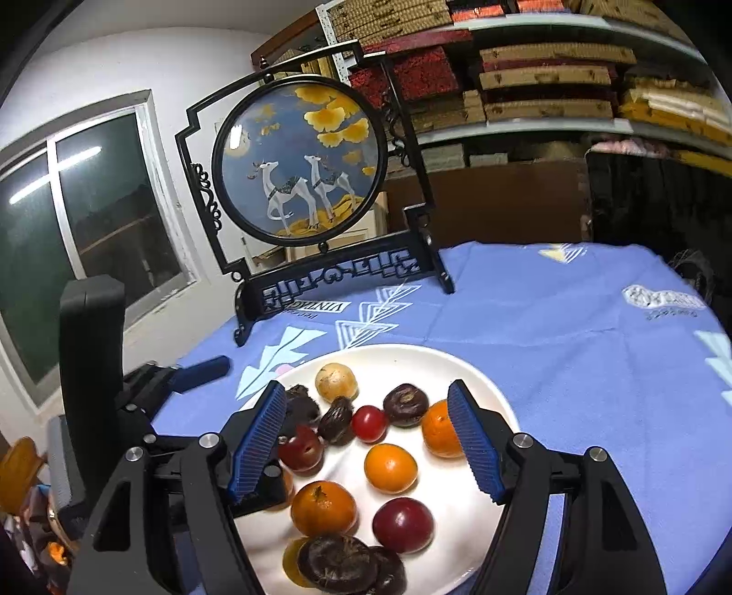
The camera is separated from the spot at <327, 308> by 19.5 in.
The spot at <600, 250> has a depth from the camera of 15.5 in.
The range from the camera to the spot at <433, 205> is 17.3 in.
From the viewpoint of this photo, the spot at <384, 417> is 8.8 in away.
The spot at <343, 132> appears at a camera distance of 15.1 in.
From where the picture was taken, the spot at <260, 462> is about 3.1 in away.
